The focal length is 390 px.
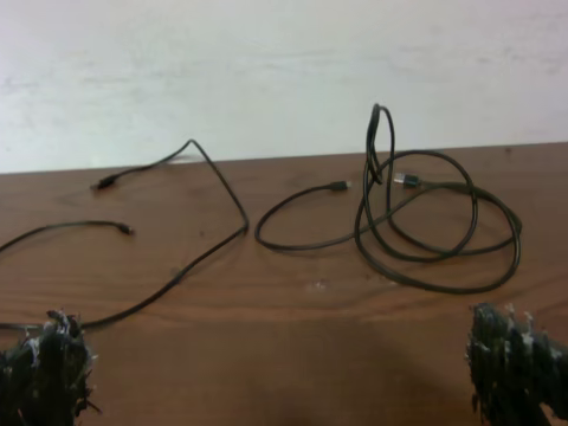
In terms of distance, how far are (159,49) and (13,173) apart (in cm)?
34.0

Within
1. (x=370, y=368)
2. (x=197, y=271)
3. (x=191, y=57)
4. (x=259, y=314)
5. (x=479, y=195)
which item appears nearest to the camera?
(x=370, y=368)

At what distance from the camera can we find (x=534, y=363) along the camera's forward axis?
73 millimetres

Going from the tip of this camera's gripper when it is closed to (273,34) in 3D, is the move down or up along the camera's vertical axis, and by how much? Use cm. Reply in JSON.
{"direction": "up", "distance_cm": 27.8}

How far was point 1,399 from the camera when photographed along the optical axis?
0.065 metres

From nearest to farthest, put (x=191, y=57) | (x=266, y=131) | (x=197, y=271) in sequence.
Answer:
(x=197, y=271) → (x=191, y=57) → (x=266, y=131)

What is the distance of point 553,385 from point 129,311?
331 mm

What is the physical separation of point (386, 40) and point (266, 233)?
12.48 inches

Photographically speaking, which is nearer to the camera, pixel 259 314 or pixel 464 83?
pixel 259 314

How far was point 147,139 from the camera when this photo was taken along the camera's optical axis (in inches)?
23.53

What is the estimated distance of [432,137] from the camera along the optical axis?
1.939 feet

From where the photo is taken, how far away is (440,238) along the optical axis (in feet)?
1.319

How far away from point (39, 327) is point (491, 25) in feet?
2.064

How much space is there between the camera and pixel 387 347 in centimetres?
29.2

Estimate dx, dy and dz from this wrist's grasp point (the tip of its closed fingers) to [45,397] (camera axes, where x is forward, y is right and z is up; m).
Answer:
(-0.016, -0.047, -0.004)

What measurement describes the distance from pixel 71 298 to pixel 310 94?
0.406m

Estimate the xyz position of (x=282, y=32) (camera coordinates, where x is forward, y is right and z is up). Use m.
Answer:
(0.520, -0.003, 0.245)

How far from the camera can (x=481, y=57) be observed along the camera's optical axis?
53.4 centimetres

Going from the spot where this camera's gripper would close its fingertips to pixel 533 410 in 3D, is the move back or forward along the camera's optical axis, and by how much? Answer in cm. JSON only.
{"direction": "back", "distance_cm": 2.5}

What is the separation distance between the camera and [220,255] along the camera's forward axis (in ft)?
1.318

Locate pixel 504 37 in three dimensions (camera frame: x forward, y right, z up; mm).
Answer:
(521, 296, 236)

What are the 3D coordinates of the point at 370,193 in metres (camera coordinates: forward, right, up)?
(0.486, 0.109, 0.024)

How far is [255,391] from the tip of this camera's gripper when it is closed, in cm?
19.6

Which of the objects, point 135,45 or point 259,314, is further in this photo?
point 135,45

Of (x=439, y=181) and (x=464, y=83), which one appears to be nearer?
(x=439, y=181)

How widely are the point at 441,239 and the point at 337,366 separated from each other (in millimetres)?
191

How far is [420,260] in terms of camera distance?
371 millimetres
